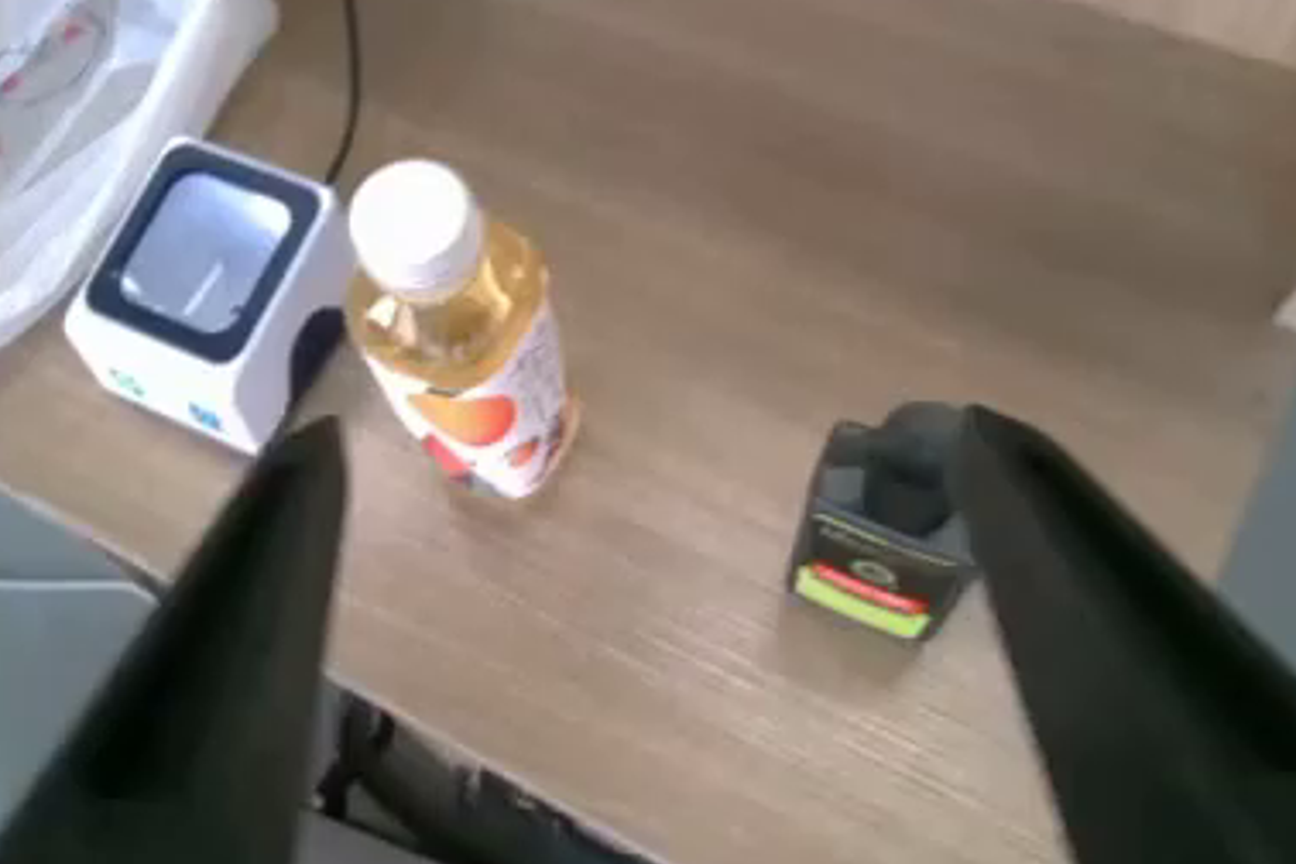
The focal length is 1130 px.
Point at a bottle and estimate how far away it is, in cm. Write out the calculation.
Pixel: (447, 310)
Endpoints: (375, 377), (548, 279)
Apparent size = √((548 − 375)² + (377 − 279)²) = 199 px
True size ≈ 6.8 cm
Distance from the camera = focal length × true size / apparent size = 1130 × 6.8 / 199 = 38.6 cm
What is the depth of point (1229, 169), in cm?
53.1
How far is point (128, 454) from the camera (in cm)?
53.0
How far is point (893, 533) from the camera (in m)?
0.38
